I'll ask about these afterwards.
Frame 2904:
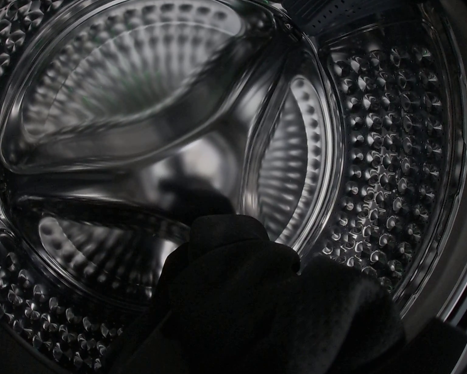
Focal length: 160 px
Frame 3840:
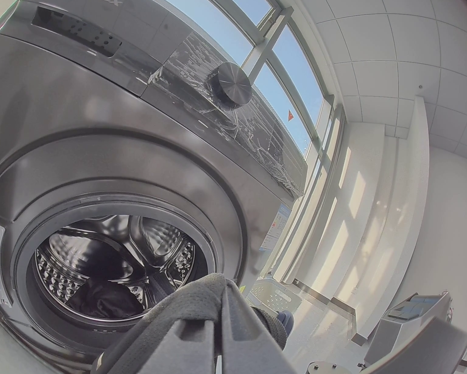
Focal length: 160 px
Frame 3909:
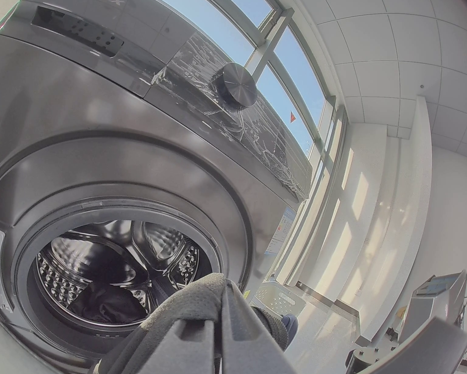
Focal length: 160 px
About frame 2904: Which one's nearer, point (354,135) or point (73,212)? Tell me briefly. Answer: Point (73,212), by the look of it.
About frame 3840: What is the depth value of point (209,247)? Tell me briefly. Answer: About 23.3 cm from the camera.
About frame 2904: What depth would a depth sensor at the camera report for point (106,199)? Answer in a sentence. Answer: It's 11.5 cm away.
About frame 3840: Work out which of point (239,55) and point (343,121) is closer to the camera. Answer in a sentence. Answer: Point (239,55) sits closer.
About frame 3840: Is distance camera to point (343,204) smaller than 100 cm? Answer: No.
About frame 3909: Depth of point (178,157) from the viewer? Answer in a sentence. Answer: I'd estimate 16.8 cm.
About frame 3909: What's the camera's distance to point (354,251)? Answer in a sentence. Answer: I'd say 180.4 cm.
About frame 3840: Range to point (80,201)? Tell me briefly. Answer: Around 11.1 cm.
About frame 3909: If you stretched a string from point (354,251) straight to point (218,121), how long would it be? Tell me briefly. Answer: Around 253.4 cm.
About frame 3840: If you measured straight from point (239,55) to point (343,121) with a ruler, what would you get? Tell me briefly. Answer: Around 211.8 cm.
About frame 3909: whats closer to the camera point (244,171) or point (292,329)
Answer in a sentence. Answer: Point (244,171) sits closer.
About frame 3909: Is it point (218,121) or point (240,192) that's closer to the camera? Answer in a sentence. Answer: That would be point (218,121).
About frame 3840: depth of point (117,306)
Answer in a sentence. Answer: That's 24.0 cm.
